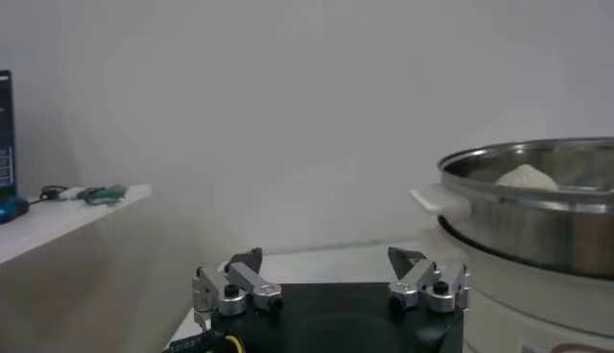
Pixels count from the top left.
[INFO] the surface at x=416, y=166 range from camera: 68 cm
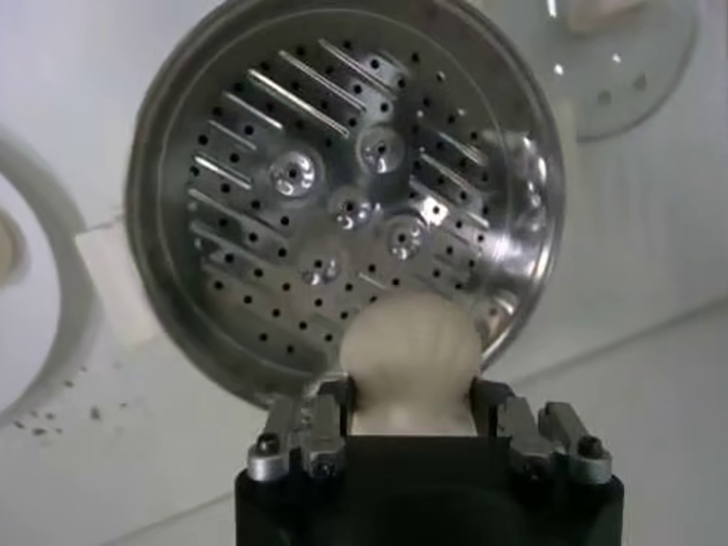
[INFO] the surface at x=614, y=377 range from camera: 61 cm
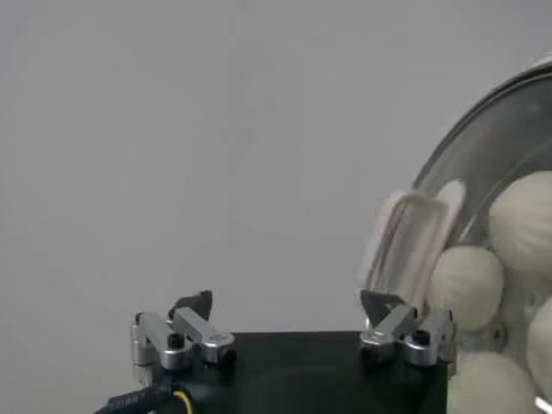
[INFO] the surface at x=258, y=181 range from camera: 57 cm
